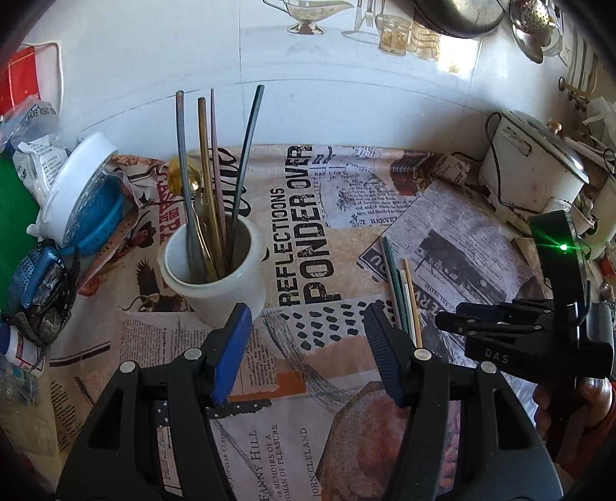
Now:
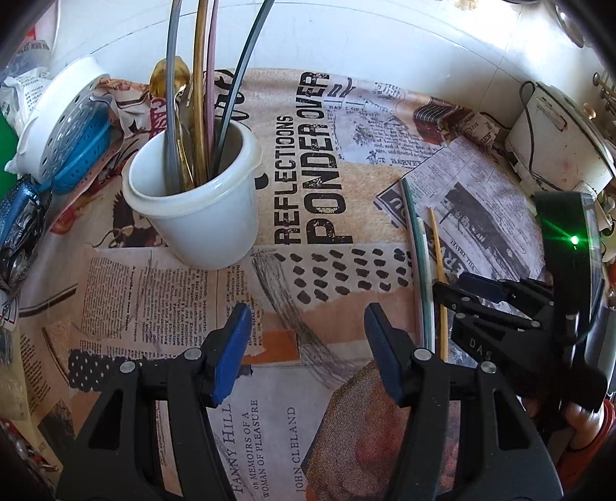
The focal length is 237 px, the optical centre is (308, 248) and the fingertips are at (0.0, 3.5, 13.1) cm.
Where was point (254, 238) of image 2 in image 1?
[263, 303]
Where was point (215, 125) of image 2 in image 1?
[226, 220]
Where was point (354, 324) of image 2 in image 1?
[346, 362]
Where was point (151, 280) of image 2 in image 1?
[181, 339]
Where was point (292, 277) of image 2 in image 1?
[295, 331]
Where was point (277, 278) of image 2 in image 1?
[284, 332]
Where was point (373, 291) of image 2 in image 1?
[360, 335]
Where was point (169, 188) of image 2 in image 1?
[194, 274]
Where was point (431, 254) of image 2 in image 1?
[409, 298]
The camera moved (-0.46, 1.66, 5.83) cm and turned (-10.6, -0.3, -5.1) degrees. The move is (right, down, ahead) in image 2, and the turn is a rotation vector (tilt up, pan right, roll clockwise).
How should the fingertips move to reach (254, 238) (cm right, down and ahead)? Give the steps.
Same point in image 1: (263, 303)
Lens distortion: too large to triangulate
Depth by eye ≈ 19.6 cm
Right of the camera = (x - centre x) * depth / focal length = (254 - 308) * 19.6 / 237 = -4.5 cm
Down from the camera = (y - centre y) * depth / focal length = (238 - 248) * 19.6 / 237 = -0.8 cm
Offset = (right, down, depth) - fingertips = (-4.5, -0.8, 19.6) - (0.0, 3.5, 13.1) = (-4.5, -4.3, 6.5) cm
Would the fingertips close on that exact spot? no
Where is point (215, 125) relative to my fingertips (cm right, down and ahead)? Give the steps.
Same point in image 1: (226, 220)
Lens distortion: too large to triangulate
Depth by eye ≈ 14.3 cm
Right of the camera ≈ -6.6 cm
Down from the camera ≈ -8.7 cm
Offset = (right, down, depth) - fingertips = (-6.6, -8.7, 14.3) - (0.0, 3.5, 13.1) = (-6.6, -12.2, 1.2) cm
Would the fingertips close on that exact spot? no
